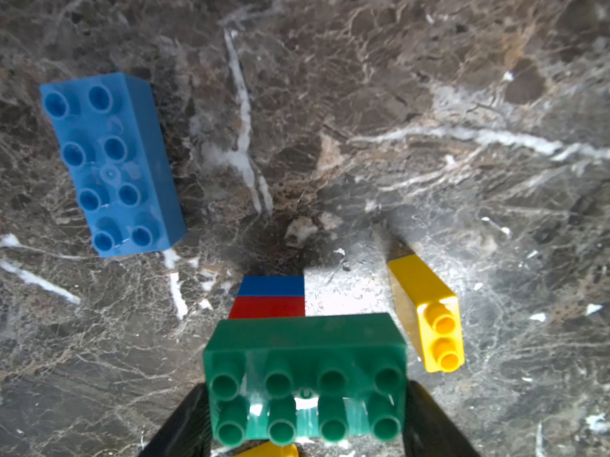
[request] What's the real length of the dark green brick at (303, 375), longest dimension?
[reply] 5.8 cm
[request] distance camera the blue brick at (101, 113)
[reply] 9.7 cm
